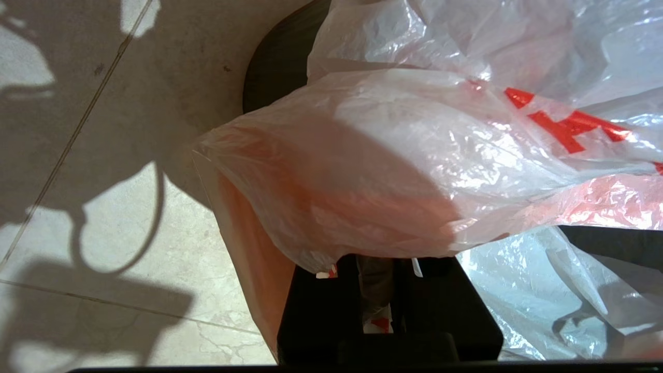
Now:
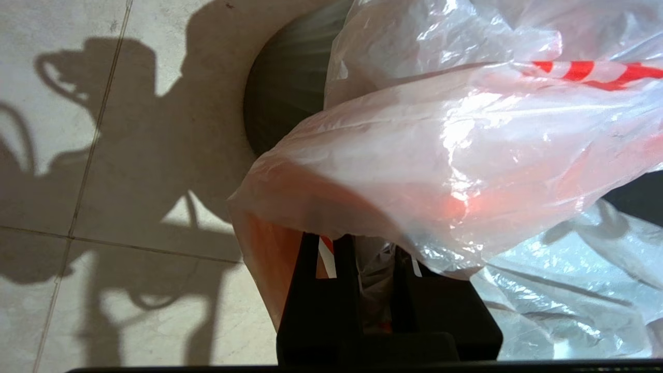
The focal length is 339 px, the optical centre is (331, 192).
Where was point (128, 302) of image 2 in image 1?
[49, 350]
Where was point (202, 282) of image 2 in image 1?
[137, 337]
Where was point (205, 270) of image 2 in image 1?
[144, 324]
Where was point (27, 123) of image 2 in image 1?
out of view
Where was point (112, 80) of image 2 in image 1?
[82, 122]
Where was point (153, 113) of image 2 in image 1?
[120, 162]
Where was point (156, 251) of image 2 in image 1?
[93, 301]
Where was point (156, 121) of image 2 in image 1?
[122, 170]
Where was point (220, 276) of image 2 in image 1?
[157, 332]
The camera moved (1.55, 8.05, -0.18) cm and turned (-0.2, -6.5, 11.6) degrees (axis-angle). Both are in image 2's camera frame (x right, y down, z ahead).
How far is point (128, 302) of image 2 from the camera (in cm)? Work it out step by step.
Same point in image 1: (49, 350)
Lens distortion: small
Corrected for the turn = (49, 350) rotated by (0.2, 6.5, -11.6) degrees = (142, 382)
Shift in y = 382 - 302 = 80 px
Pixels from centre = 382 - 192 = 190 px
Depth = (focal length × move down - pixels from centre × move ahead) / shift = (339 × 8.05 - 190 × (-0.18)) / 80 = (2728.95 - (-34.2)) / 80 = 2763.15 / 80 = 34.5 cm
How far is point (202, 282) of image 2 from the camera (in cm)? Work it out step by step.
Same point in image 1: (137, 337)
Lens distortion: small
Corrected for the turn = (137, 337) rotated by (0.2, 6.5, -11.6) degrees = (216, 359)
Shift in y = 359 - 282 = 77 px
Pixels from centre = 359 - 192 = 167 px
Depth = (focal length × move down - pixels from centre × move ahead) / shift = (339 × 8.05 - 167 × (-0.18)) / 77 = (2728.95 - (-30.06)) / 77 = 2759.01 / 77 = 35.8 cm
